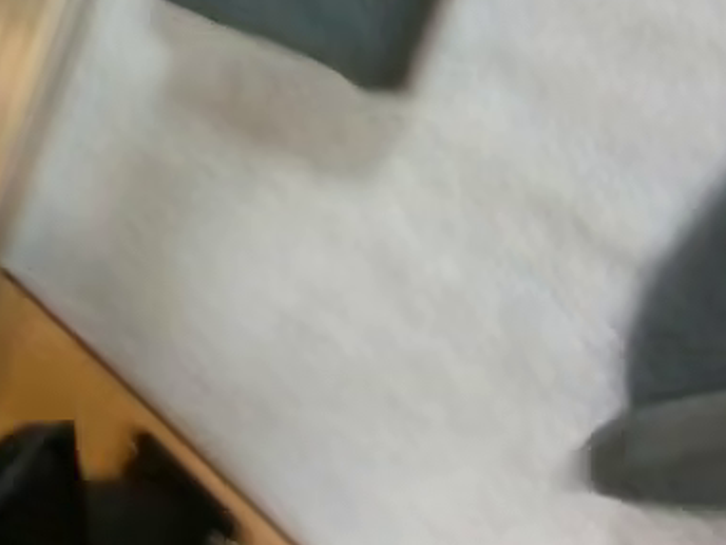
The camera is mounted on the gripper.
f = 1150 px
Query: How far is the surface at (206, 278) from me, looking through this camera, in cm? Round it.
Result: roughly 46 centimeters
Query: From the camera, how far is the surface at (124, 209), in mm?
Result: roughly 502 millimeters
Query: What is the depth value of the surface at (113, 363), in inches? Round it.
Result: roughly 20 inches
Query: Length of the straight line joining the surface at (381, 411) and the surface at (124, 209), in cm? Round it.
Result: roughly 17 centimeters
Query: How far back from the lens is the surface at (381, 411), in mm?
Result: roughly 399 millimeters
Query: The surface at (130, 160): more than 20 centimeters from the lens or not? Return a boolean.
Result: true
